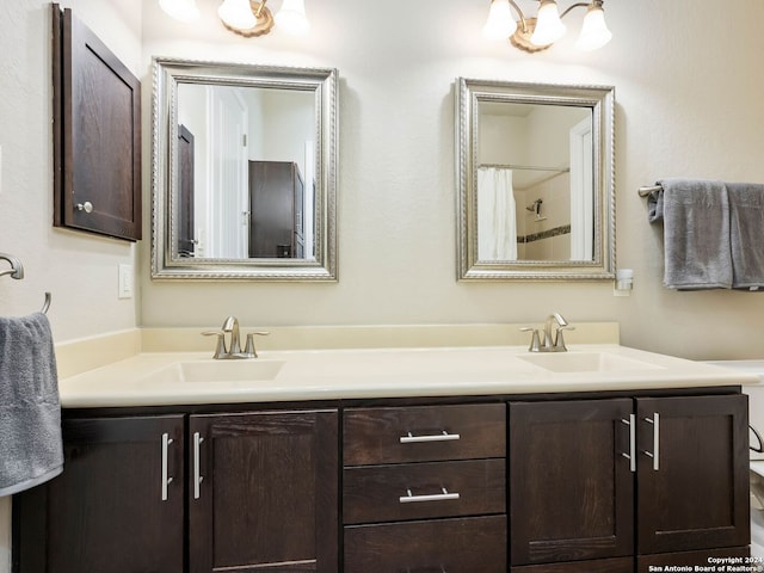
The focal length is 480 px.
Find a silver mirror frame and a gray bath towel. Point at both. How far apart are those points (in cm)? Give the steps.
Silver mirror frame: pixel (168, 162), depth ≈ 168.6 cm
Gray bath towel: pixel (695, 234), depth ≈ 181.1 cm
Offset across the image ≈ 196.4 cm
Depth offset = 181.1 - 168.6 = 12.5 cm
Distance = sqrt(offset across the image^2 + depth offset^2) = sqrt(196.4^2 + 12.5^2) = 196.8 cm
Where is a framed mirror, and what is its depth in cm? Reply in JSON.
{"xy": [245, 172], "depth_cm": 171.4}
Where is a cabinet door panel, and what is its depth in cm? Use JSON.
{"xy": [570, 481], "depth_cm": 131.0}
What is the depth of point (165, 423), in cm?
118.0
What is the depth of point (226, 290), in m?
1.728
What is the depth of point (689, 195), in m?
1.818
